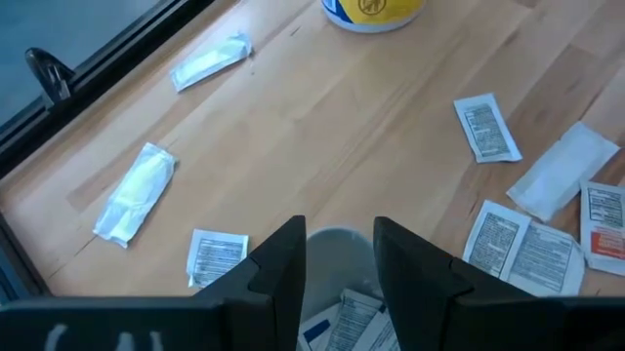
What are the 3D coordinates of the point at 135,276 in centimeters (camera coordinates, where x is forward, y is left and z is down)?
(24.9, 14.2, 7.8)

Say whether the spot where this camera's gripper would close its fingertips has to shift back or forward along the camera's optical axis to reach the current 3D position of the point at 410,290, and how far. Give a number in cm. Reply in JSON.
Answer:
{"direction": "back", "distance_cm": 3.3}

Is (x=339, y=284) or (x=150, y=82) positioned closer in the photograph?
(x=339, y=284)

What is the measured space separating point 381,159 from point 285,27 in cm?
17.6

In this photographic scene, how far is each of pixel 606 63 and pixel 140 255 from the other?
422 mm

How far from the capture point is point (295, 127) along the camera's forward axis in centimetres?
28.0

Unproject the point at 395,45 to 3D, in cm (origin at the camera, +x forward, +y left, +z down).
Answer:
(30.0, -7.7, -12.7)

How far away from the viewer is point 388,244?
0.293 ft

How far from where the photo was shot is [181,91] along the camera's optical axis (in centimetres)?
31.1

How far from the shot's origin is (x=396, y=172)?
254 mm

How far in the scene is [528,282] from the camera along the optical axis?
213mm

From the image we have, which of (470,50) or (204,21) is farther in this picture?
(204,21)

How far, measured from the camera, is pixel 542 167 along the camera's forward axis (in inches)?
9.46

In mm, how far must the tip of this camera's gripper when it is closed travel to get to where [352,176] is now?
151

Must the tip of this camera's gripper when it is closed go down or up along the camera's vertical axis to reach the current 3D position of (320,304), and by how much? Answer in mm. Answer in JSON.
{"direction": "down", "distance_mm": 64}

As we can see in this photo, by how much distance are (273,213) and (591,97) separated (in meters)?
0.28

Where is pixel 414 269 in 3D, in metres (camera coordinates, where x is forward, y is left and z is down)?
(0.073, -0.023, 0.021)

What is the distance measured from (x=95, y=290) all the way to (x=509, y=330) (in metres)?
0.29

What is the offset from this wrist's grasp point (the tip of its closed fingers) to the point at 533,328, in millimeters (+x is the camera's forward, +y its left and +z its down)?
(-69, -18, 1)

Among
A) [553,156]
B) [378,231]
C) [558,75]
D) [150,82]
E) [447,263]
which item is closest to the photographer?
[447,263]

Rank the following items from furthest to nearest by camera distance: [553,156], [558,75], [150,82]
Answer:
[150,82] → [558,75] → [553,156]

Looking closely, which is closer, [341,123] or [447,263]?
[447,263]

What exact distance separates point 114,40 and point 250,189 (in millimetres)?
224

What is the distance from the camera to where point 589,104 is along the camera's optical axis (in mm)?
255

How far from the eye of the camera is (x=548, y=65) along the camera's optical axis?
0.27 metres

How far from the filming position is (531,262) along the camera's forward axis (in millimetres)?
217

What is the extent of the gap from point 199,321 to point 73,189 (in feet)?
1.07
